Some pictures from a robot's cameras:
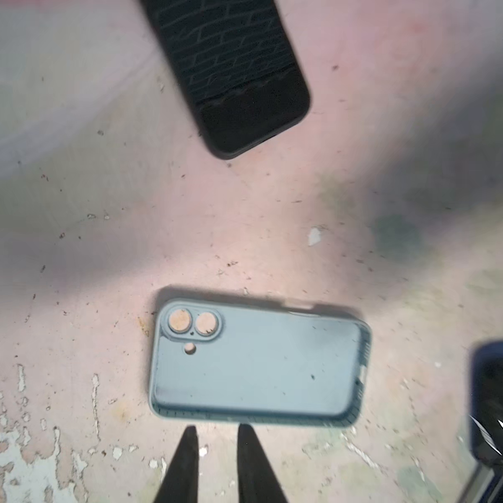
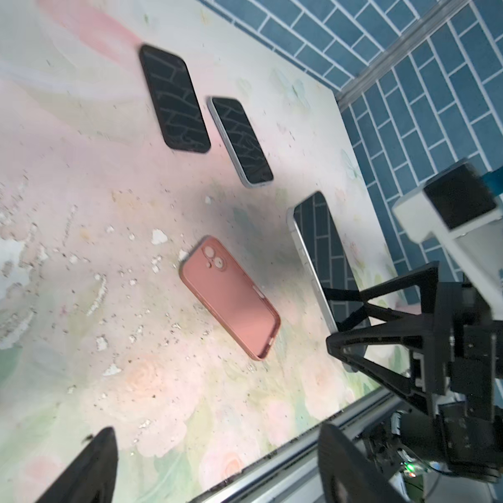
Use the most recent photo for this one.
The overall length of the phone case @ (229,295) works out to 6.1 in.
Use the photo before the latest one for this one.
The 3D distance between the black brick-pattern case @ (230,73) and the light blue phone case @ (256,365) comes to 7.0 in.
